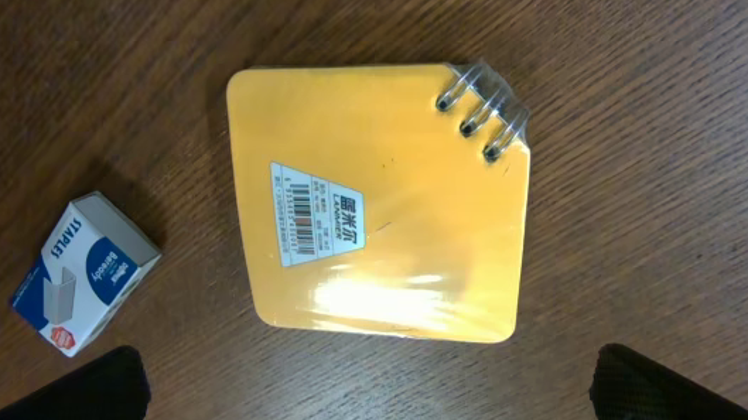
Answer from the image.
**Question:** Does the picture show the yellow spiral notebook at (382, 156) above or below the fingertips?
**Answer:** above

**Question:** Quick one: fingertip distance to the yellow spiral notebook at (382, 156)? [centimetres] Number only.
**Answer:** 5.3

